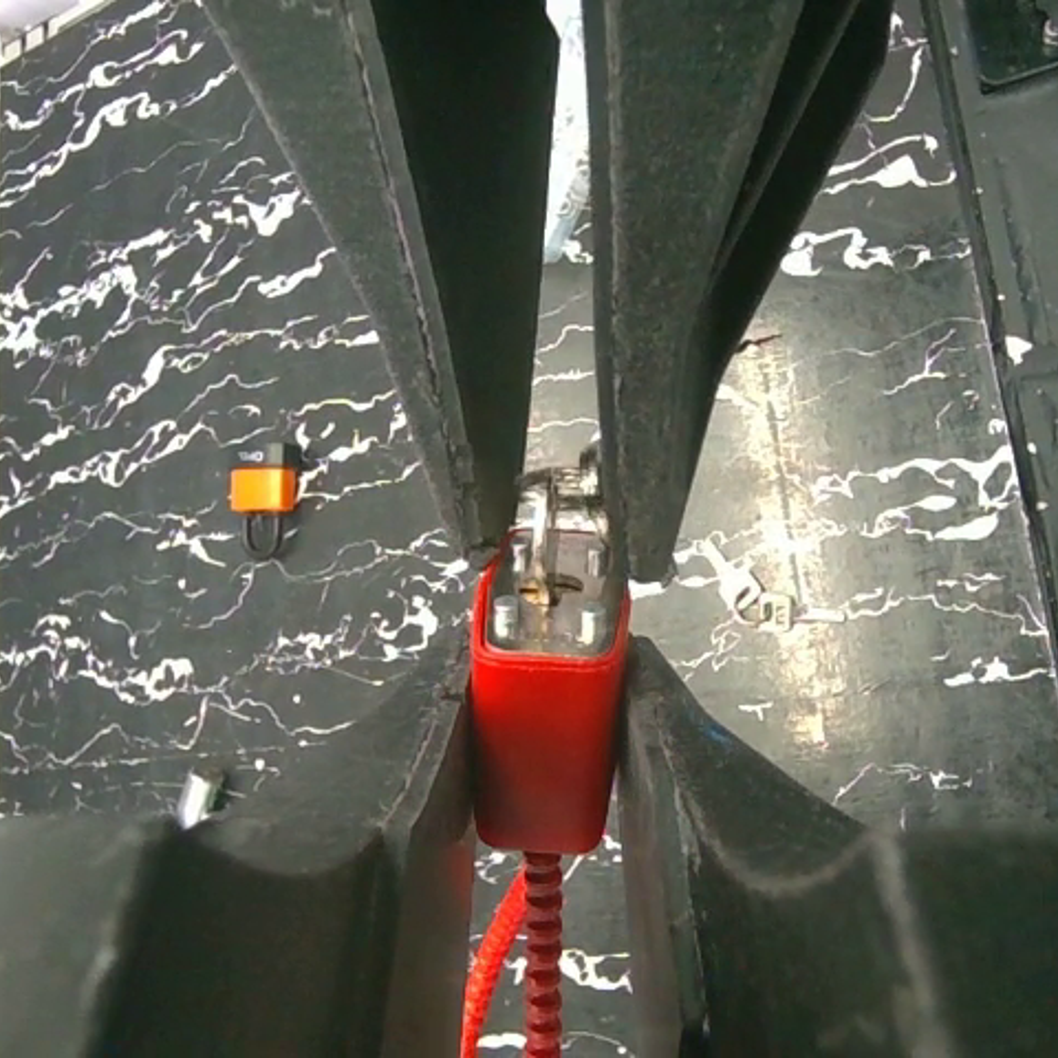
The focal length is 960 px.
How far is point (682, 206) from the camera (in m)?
0.087
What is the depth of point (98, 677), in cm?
65.7
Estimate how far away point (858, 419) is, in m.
0.455
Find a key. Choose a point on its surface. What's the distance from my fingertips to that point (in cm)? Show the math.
Where the fingertips would meet: pixel (547, 652), depth: about 14.9 cm
Key: pixel (739, 589), depth: about 47.0 cm
Forward = object depth - fingertip depth = 47.0 - 14.9 = 32.1 cm
Right of the fingertips: about 8.9 cm
Down from the fingertips: about 0.8 cm
Total distance = sqrt(forward^2 + right^2 + down^2) = sqrt(32.1^2 + 8.9^2 + 0.8^2) = 33.3 cm
